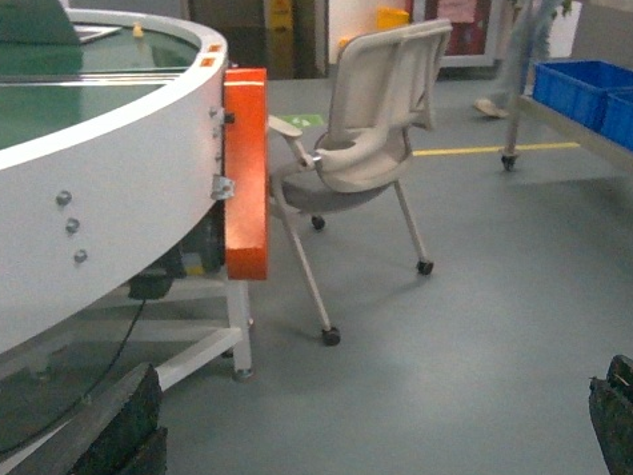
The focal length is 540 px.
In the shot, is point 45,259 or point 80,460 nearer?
point 80,460

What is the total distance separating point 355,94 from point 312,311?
2.395ft

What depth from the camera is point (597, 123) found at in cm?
205.0

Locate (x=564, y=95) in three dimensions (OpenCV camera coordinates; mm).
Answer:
(1033, -592, 2216)

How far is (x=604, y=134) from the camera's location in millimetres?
2016

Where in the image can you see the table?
(97, 59)

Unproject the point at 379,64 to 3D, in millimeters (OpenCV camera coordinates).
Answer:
(151, -412, 1291)

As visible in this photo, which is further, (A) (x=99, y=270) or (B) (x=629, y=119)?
(B) (x=629, y=119)

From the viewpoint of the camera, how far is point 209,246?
1115 millimetres

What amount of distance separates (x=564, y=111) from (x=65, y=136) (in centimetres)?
206.7

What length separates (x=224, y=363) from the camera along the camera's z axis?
60.59 inches

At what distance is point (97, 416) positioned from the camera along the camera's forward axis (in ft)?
0.271

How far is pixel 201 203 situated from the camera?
1.012 meters

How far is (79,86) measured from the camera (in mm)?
1086

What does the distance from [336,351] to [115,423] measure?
4.994 feet

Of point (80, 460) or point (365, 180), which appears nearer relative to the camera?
point (80, 460)

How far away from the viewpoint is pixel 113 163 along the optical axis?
0.778 metres

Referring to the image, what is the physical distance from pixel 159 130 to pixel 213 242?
317 mm
